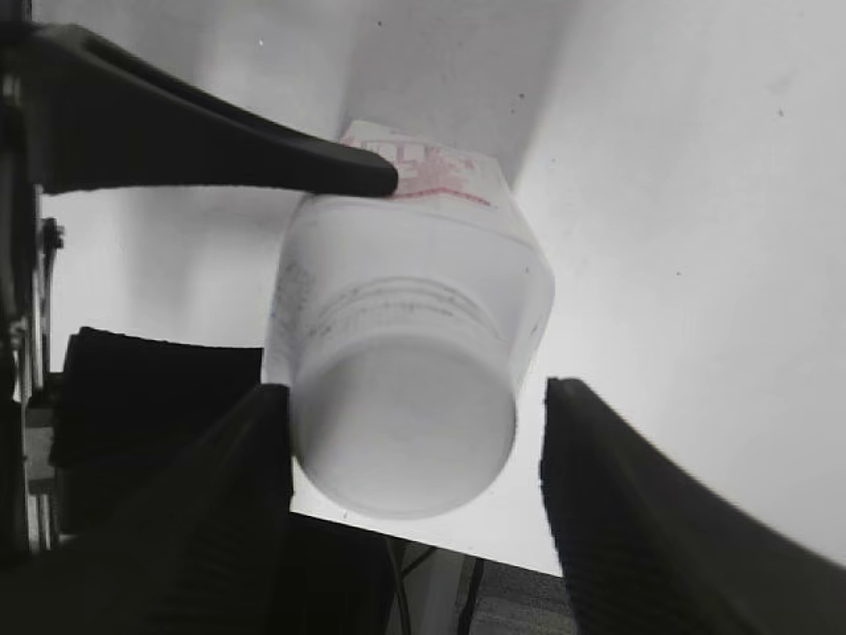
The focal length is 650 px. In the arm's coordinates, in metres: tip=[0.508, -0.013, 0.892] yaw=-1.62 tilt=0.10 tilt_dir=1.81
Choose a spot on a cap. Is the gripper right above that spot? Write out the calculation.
Cap: pixel (405, 425)
Spot straight below the gripper: (419, 429)
Error right in the picture ≈ -0.001 m
Error up in the picture ≈ 0.010 m
Picture right, in the arm's axes = (cos(yaw), sin(yaw)) = (cos(-1.62), sin(-1.62)) = (-0.049, -0.999)
Picture up, in the arm's axes = (-sin(yaw), cos(yaw)) = (0.999, -0.049)
Move = error right × picture right + error up × picture up = -0.001 × (-0.049, -0.999) + 0.010 × (0.999, -0.049) = (0.010, 0.001) m
Target = tip + move = (0.508, -0.013) + (0.010, 0.001) = (0.518, -0.012) m
Distance to move = √(0.010² + 0.001²) = 0.010 m
Lined up (within 0.02 m)? 0.010 < 0.02, so yes
